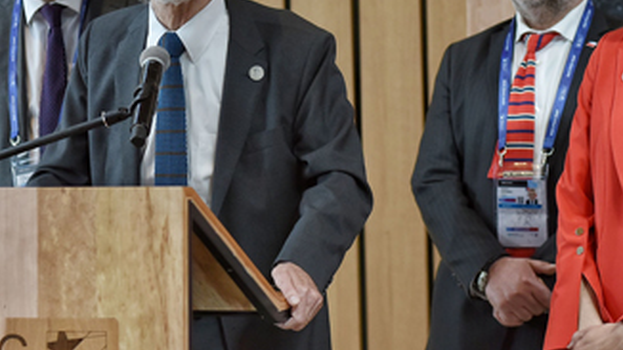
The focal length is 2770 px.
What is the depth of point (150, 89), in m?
4.217
